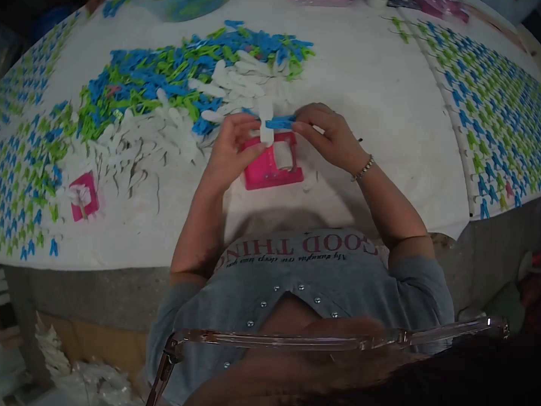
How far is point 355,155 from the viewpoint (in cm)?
32.4

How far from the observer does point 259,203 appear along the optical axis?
18.04 inches

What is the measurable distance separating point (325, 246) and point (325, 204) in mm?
170

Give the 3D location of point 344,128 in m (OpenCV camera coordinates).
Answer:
(0.110, -0.109, 0.319)

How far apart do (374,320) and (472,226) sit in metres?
1.59

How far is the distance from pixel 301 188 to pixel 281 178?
0.05 metres

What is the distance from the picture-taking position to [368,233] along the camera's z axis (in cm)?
45.5

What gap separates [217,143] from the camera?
34.2 centimetres

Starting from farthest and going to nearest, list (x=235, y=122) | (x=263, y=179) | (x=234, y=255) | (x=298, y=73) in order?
(x=298, y=73), (x=263, y=179), (x=235, y=122), (x=234, y=255)

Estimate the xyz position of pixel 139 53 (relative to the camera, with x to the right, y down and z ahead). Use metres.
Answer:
(-0.349, -0.413, 0.463)

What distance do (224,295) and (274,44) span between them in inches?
20.52

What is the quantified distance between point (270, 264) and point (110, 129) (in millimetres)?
486

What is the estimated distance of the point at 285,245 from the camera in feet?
1.00

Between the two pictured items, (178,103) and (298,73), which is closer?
(178,103)

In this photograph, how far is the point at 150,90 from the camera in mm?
448

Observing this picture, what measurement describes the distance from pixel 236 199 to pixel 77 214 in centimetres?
43.8

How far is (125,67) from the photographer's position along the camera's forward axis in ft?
1.44

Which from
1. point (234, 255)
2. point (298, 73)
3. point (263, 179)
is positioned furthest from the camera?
point (298, 73)

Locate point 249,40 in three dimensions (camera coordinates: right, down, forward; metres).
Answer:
(-0.045, -0.391, 0.457)

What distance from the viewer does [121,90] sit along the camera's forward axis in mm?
447

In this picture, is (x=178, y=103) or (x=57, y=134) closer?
(x=178, y=103)

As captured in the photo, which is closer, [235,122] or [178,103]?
[235,122]

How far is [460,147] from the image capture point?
1.484ft
